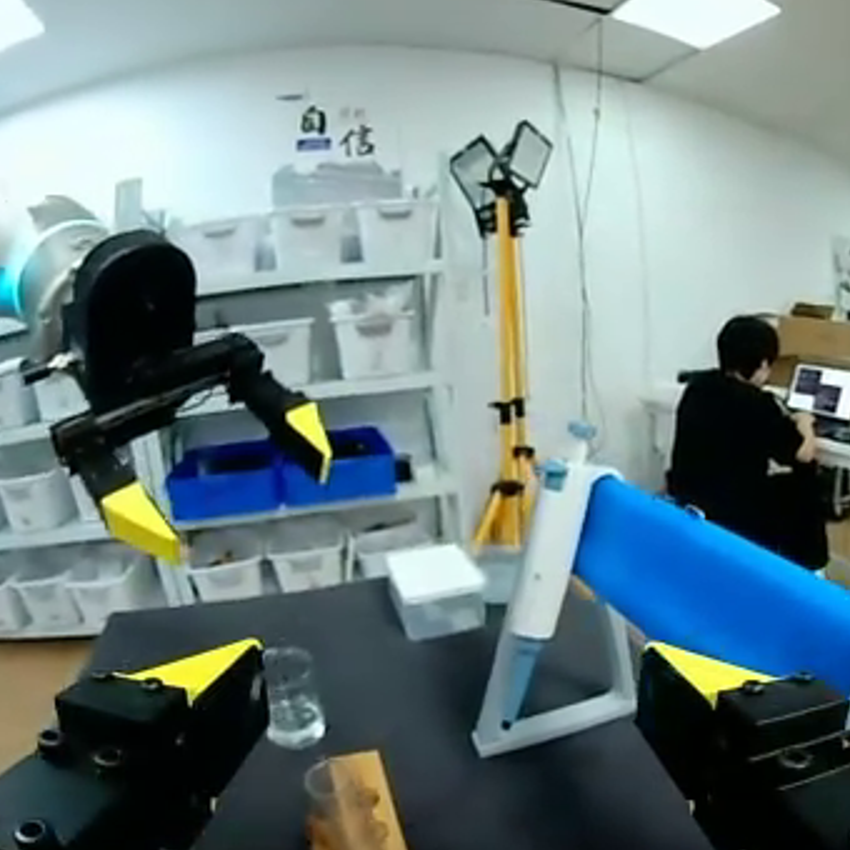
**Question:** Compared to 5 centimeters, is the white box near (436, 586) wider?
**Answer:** yes

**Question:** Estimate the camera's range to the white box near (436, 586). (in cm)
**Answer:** ~62.6 centimeters

